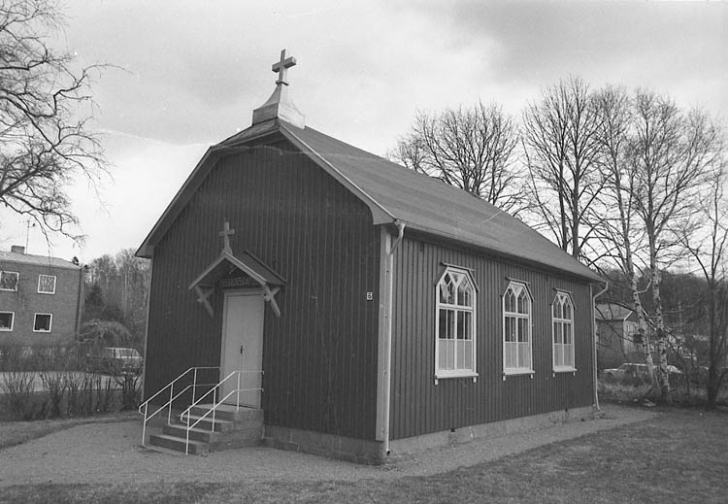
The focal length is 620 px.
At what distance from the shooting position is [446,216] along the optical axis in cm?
1248

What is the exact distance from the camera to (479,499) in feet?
23.5

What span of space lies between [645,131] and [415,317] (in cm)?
1646

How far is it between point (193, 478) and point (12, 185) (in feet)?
27.4

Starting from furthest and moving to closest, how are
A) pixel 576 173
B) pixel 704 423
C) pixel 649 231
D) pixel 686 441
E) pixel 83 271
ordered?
pixel 83 271
pixel 576 173
pixel 649 231
pixel 704 423
pixel 686 441

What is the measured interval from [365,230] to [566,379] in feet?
27.8

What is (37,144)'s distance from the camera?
12.8 metres

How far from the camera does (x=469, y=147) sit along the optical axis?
106 ft

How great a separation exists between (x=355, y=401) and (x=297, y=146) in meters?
4.64

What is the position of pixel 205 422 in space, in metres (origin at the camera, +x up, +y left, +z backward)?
(-2.89, 2.68, -10.45)

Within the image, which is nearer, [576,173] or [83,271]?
[576,173]

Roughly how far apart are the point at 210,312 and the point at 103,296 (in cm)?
4285

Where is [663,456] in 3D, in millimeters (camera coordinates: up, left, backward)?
(-3460, -5058, -10453)

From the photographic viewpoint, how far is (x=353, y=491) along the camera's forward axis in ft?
24.4

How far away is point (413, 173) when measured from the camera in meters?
16.4

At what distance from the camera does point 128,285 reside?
192 ft

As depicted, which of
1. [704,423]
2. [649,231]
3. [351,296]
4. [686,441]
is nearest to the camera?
[351,296]

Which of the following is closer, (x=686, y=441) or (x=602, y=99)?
(x=686, y=441)

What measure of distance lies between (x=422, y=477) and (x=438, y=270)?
12.4ft

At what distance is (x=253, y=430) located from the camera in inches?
415

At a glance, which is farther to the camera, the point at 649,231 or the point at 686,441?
the point at 649,231

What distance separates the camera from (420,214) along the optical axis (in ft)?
36.1

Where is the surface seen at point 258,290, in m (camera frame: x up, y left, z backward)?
(-0.72, 1.97, -11.55)
